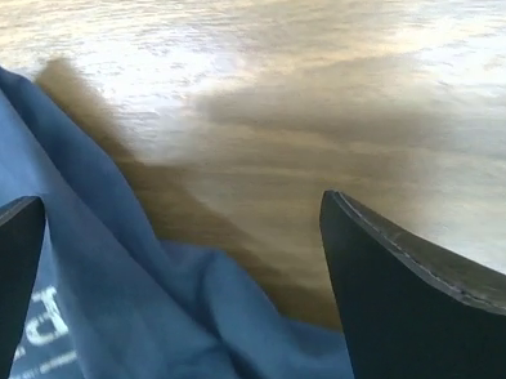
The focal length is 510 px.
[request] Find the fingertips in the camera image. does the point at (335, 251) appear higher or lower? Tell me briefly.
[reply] In the camera image, the point at (335, 251) appears lower than the fingertips.
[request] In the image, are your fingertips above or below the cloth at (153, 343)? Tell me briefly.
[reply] The fingertips appear above the cloth at (153, 343) in the image.
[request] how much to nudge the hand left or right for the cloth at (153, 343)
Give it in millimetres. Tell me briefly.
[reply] From here, 8 millimeters to the left.
